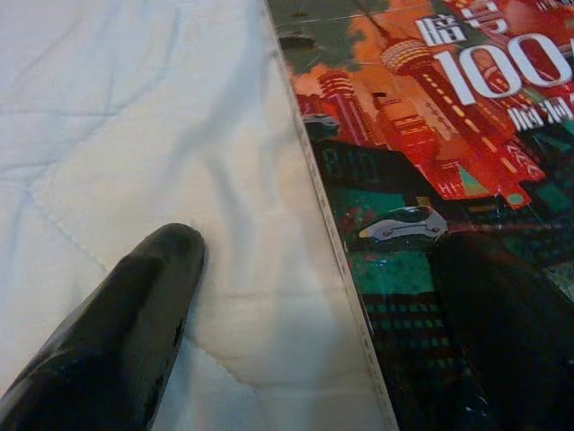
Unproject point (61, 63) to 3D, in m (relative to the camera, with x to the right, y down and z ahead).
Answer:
(-0.085, -0.057, 0.137)

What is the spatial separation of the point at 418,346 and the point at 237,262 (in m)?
0.052

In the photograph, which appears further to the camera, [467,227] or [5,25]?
[5,25]

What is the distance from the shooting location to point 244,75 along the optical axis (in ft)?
0.437

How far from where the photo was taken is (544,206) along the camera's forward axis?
0.105m

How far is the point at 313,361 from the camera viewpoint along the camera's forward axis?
9.2cm

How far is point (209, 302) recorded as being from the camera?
0.099 metres

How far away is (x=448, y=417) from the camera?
80 mm

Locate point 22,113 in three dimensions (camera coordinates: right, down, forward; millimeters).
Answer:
(-90, -35, 125)

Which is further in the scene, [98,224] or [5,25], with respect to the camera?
[5,25]

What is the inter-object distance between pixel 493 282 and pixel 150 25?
0.153 m

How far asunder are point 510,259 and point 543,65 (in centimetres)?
8.9

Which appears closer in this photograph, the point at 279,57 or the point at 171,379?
the point at 171,379

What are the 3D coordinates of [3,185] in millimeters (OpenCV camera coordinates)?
(-86, -9, 111)

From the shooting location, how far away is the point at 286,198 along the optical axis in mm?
112

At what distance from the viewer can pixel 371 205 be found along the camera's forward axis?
0.106 meters

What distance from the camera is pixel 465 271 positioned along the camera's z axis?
0.268 feet

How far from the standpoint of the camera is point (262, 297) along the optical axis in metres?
0.099

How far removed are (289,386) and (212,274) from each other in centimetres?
3.6

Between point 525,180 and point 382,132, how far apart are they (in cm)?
4.5

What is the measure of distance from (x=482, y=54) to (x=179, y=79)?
110 mm
